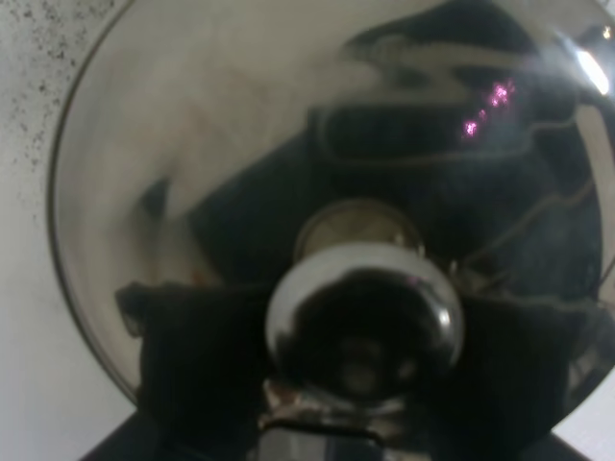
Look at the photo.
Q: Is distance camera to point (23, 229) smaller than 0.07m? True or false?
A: False
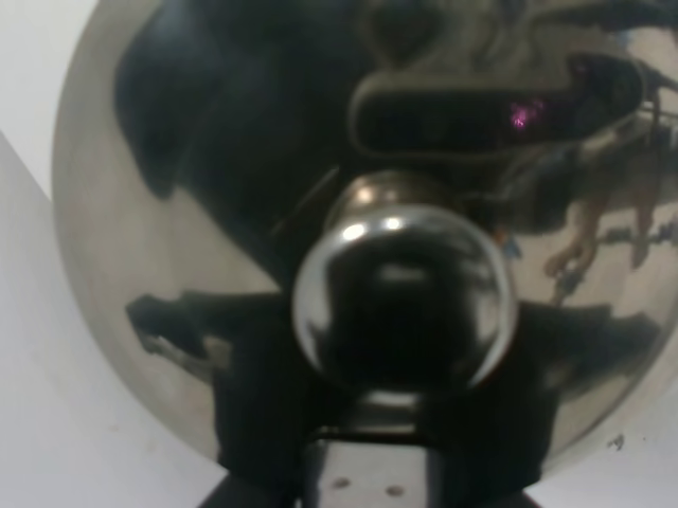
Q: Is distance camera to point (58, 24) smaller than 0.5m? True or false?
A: True
